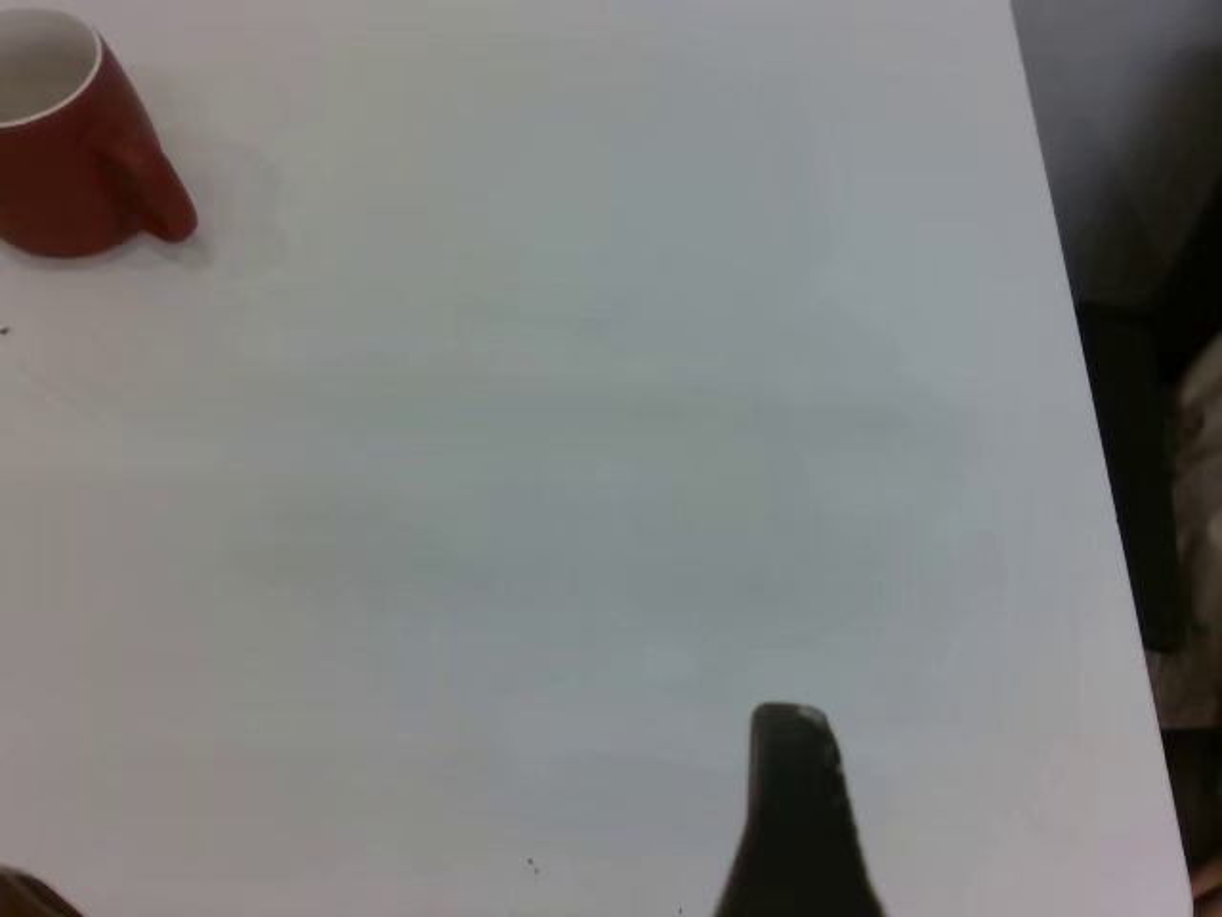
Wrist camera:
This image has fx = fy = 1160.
**Question:** What would the handle near x=159, y=199 measure tip to tip in metres? Round it.
**Answer:** Roughly 0.06 m at its longest.

